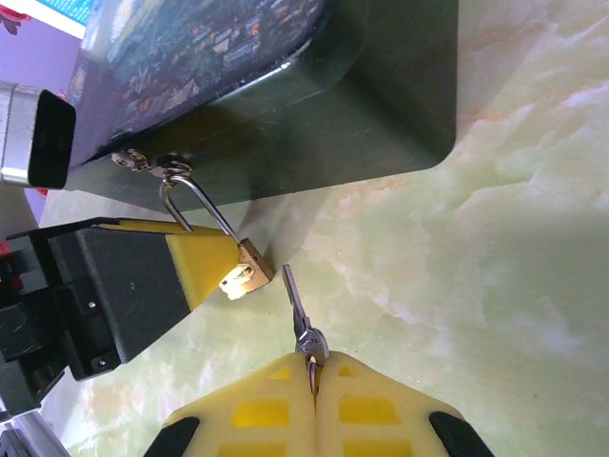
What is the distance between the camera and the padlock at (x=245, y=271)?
~19.5 cm
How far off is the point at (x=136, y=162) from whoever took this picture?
~17.1 cm
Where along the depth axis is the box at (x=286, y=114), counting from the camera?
~12.0 cm
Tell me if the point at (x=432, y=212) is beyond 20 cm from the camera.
no
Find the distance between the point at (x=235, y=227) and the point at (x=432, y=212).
~12.9 cm
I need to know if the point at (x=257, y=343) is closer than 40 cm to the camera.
yes
